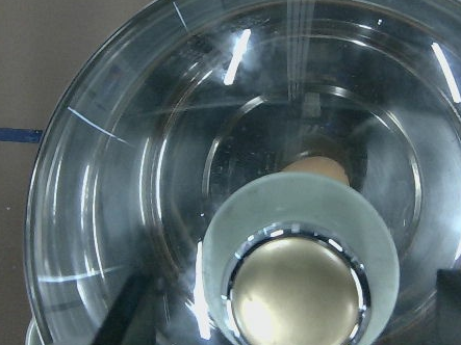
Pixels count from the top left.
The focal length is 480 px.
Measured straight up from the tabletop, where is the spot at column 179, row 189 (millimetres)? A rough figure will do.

About 58 millimeters

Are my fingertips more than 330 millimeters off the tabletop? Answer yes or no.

No

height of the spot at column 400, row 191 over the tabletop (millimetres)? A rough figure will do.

About 39 millimeters

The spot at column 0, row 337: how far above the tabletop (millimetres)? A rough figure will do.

About 0 millimeters

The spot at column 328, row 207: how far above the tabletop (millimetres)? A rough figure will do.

About 174 millimeters

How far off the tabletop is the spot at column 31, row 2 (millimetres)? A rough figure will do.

About 0 millimeters

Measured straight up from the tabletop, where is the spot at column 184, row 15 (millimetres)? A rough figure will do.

About 124 millimeters

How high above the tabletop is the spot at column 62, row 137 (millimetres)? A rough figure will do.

About 132 millimeters

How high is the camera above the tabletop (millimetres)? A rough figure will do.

About 334 millimeters

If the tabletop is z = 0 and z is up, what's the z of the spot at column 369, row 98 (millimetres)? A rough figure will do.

About 47 millimeters

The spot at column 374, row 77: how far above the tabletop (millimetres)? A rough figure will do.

About 58 millimeters

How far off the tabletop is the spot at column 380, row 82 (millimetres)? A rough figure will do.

About 56 millimeters

